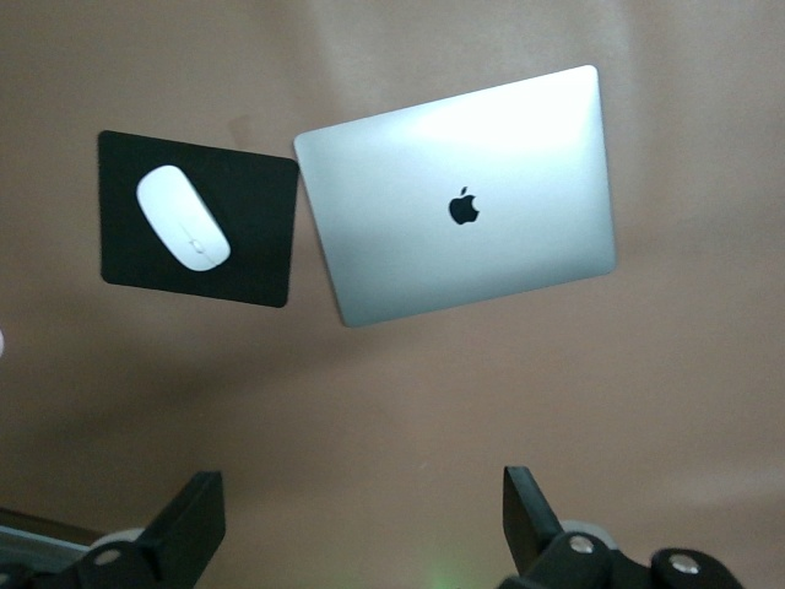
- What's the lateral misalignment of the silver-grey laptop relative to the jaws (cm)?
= 7.9 right
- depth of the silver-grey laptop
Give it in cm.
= 48.9
